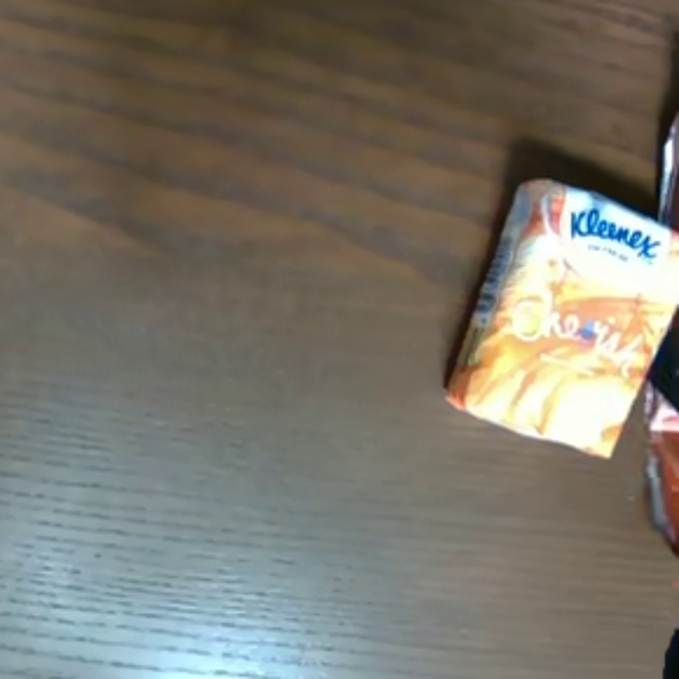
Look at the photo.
width of the orange packet at (591, 268) in scene (mm):
55
the orange packet at (591, 268) observed depth (mm):
226
